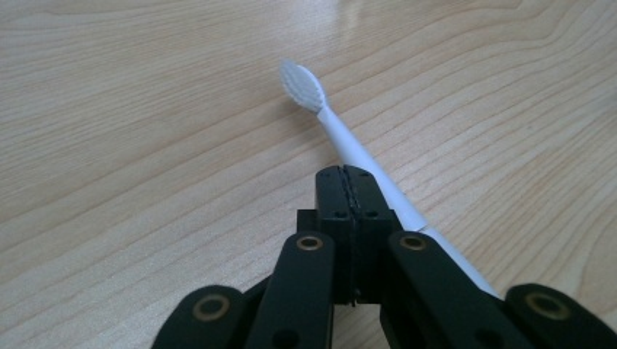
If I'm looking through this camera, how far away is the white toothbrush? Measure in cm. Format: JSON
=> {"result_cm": 13.5}
